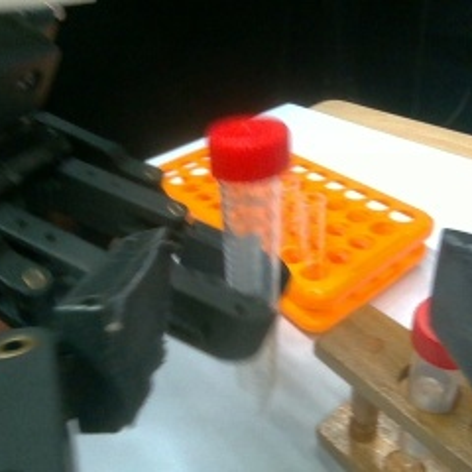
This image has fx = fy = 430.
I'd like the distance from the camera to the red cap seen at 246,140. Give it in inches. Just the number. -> 4.0
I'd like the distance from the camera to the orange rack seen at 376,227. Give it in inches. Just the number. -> 12.3
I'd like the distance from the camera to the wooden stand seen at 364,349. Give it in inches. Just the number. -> 7.0
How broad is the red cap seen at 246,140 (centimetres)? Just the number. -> 1.9
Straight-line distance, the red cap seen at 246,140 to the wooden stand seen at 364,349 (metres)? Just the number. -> 0.113
